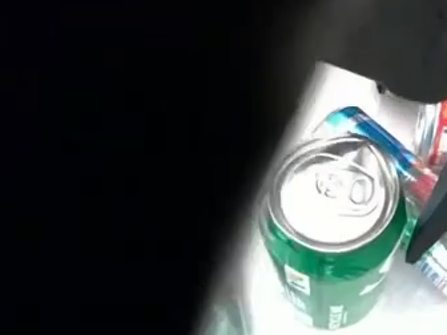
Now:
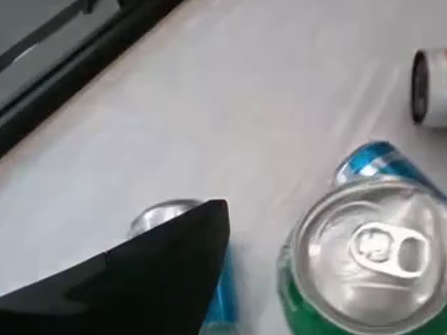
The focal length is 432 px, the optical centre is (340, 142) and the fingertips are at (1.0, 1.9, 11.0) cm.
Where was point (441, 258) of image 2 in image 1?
[383, 192]
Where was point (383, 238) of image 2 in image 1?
[339, 180]
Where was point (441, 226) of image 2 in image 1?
[382, 168]
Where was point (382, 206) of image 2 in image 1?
[339, 156]
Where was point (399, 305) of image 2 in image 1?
[354, 227]
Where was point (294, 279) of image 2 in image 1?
[271, 216]
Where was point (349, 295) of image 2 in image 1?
[315, 224]
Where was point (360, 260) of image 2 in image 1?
[322, 197]
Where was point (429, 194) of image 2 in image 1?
[374, 145]
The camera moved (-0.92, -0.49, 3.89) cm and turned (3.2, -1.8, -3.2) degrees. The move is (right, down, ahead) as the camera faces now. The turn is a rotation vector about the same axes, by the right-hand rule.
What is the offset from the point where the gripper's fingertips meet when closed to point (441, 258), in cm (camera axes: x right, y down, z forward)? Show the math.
Match in image 1: (383, 192)
Lens distortion: small
Corrected for the turn = (383, 192) rotated by (-3.2, 1.8, 3.2) degrees = (394, 220)
Disparity in x = 394 - 441 = -47 px
Pixels from centre = 394 - 340 = 54 px
Depth = (focal length × move right - pixels from centre × move ahead) / disparity = (432 × (-0.92) - 54 × 3.89) / (-47) = (-397.44 - 210.06) / (-47) = -607.5 / (-47) = 12.9 cm
Right of the camera = (x - centre x) × depth / focal length = (441 - 340) × 12.9 / 432 = 3.0 cm
Down from the camera = (y - centre y) × depth / focal length = (258 - 142) × 12.9 / 432 = 3.5 cm
Offset = (right, down, depth) - fingertips = (3.0, 3.5, 12.9) - (1.0, 1.9, 11.0) = (2.0, 1.6, 1.9) cm
Between the fingers? no
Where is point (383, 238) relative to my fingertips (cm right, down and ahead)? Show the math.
Match in image 1: (339, 180)
Lens distortion: small
Corrected for the turn = (339, 180) rotated by (-3.2, 1.8, 3.2) degrees = (350, 205)
Disparity in x = 350 - 383 = -33 px
Pixels from centre = 350 - 340 = 10 px
Depth = (focal length × move right - pixels from centre × move ahead) / disparity = (432 × (-0.92) - 10 × 3.89) / (-33) = (-397.44 - 38.9) / (-33) = -436.34 / (-33) = 13.2 cm
Right of the camera = (x - centre x) × depth / focal length = (383 - 340) × 13.2 / 432 = 1.3 cm
Down from the camera = (y - centre y) × depth / focal length = (238 - 142) × 13.2 / 432 = 2.9 cm
Offset = (right, down, depth) - fingertips = (1.3, 2.9, 13.2) - (1.0, 1.9, 11.0) = (0.3, 1.0, 2.2) cm
Between the fingers? no
